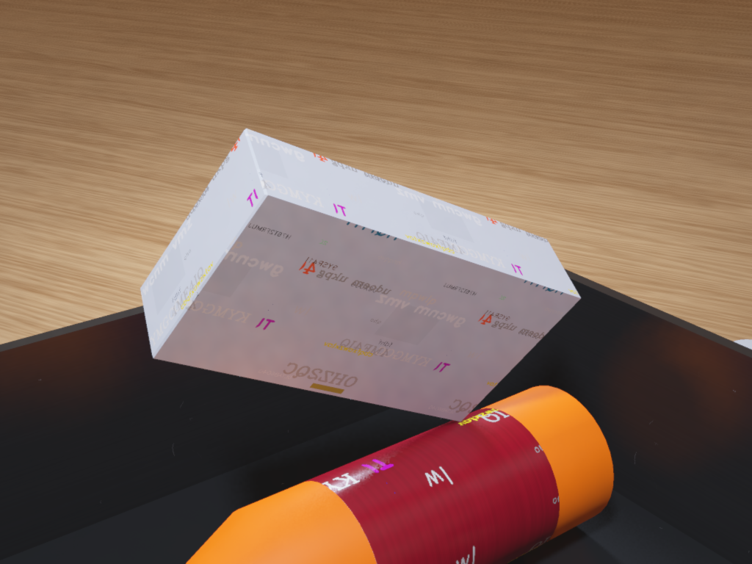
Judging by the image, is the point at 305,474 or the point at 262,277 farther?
the point at 305,474

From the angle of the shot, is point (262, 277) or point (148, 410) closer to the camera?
point (262, 277)

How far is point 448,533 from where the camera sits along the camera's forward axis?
468 millimetres

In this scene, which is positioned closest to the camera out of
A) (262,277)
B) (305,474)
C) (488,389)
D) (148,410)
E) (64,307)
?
(262,277)

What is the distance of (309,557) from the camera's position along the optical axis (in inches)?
17.03

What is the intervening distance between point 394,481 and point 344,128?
35.18 inches

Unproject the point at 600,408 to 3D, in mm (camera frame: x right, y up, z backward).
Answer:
(128, -72, -586)

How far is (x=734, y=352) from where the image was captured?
0.502 metres

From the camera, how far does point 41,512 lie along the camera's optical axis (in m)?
0.539

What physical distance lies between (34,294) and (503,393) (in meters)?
0.413

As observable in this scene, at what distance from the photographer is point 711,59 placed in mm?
1727

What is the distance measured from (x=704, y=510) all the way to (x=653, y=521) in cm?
3.4

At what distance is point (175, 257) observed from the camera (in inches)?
16.81

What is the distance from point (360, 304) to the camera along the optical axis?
43.5cm

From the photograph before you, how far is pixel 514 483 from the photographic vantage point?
493mm

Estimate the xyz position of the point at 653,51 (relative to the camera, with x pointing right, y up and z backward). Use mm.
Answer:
(482, 399, -1781)

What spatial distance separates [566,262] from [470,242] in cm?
48.1

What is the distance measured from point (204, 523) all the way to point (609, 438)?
23.2cm

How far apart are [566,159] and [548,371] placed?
0.625m

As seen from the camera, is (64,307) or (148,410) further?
(64,307)

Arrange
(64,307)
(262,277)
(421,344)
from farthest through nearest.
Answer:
1. (64,307)
2. (421,344)
3. (262,277)

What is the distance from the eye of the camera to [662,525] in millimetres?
564

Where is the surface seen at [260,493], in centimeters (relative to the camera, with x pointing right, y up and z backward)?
(-6.6, -12.1, -58.9)
